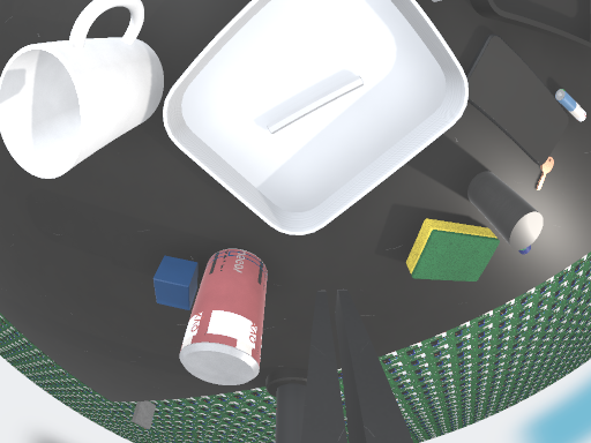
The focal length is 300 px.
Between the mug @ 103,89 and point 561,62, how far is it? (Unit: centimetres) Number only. 39
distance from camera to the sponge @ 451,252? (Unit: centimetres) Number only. 27
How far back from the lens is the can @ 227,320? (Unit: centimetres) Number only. 22
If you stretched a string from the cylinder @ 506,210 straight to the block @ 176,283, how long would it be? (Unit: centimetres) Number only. 31
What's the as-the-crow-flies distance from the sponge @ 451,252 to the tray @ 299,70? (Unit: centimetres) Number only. 22
